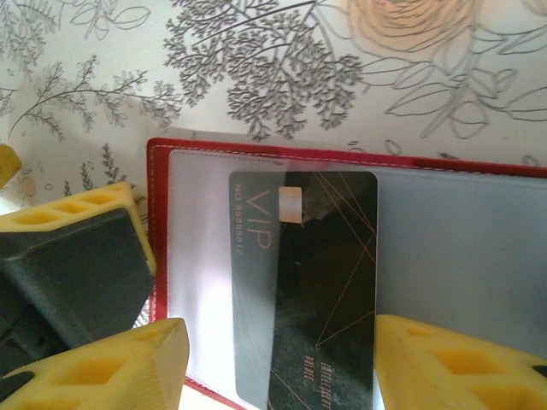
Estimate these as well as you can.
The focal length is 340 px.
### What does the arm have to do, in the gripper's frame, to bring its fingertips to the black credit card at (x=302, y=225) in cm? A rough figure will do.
right 1, up 2 and forward 2

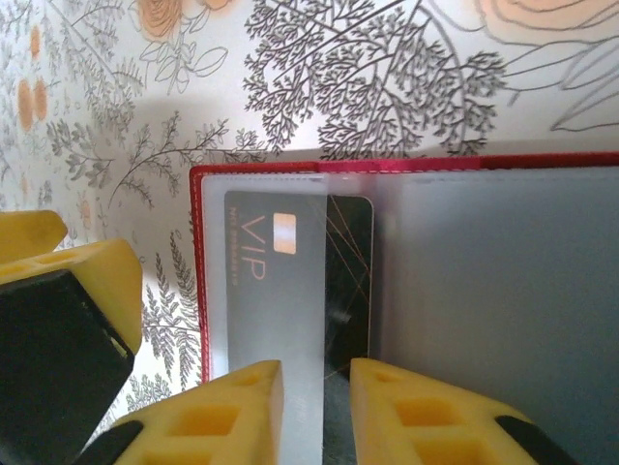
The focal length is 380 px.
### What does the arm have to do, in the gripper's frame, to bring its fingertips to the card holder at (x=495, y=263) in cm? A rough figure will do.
right 4, up 3 and back 0

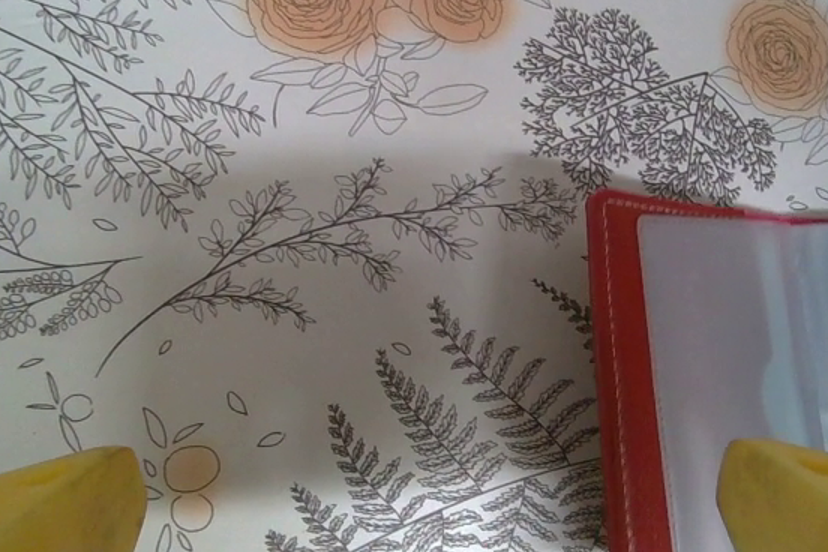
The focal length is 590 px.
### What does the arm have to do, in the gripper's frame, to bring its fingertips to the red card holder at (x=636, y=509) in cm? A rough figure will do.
right 5, down 3 and forward 2

